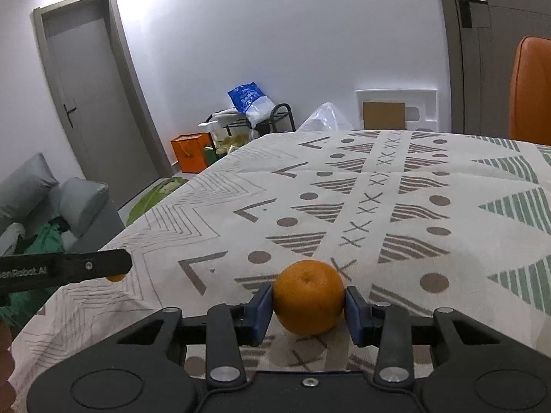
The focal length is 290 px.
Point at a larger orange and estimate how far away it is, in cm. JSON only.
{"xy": [309, 290], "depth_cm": 12.3}
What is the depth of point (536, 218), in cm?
18.4
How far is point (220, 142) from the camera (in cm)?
200.1
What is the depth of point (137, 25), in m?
1.781
